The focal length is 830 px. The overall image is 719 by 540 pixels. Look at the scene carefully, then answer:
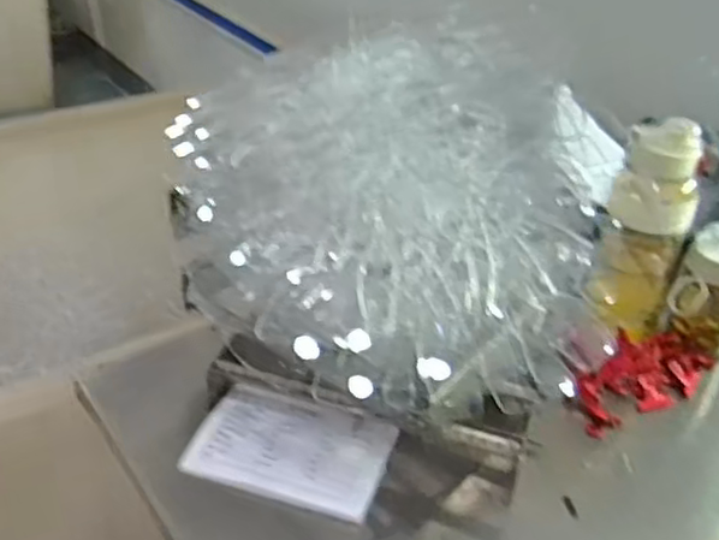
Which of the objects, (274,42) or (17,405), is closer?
(17,405)

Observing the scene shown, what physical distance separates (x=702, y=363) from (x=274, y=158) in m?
0.537

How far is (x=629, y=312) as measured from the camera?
93.8 centimetres

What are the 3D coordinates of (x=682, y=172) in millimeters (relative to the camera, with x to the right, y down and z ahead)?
(318, -96, 822)

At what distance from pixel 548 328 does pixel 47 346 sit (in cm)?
100.5

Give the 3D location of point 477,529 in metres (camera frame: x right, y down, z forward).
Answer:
(0.111, 0.243, 0.778)

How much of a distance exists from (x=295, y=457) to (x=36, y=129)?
1.058m

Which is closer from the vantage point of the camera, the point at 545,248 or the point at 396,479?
the point at 545,248

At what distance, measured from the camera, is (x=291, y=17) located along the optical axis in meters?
2.310

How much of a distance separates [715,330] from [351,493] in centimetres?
46.5

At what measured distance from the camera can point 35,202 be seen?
61.92 inches

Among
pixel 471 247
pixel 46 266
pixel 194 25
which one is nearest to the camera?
pixel 471 247

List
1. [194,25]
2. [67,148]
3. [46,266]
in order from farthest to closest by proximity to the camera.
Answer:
[194,25] → [67,148] → [46,266]

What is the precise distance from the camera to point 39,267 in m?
1.391

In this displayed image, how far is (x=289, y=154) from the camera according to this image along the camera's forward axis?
0.645 metres

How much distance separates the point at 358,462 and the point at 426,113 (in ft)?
1.058

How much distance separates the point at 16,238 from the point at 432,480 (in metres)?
1.023

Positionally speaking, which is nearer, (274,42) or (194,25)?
(274,42)

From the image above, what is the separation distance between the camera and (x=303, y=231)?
66.6cm

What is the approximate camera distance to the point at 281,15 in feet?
7.717

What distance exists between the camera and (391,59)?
0.671 metres

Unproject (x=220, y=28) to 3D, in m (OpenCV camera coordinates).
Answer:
(-0.435, -0.757, 2.570)

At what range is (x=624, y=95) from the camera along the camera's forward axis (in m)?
1.429
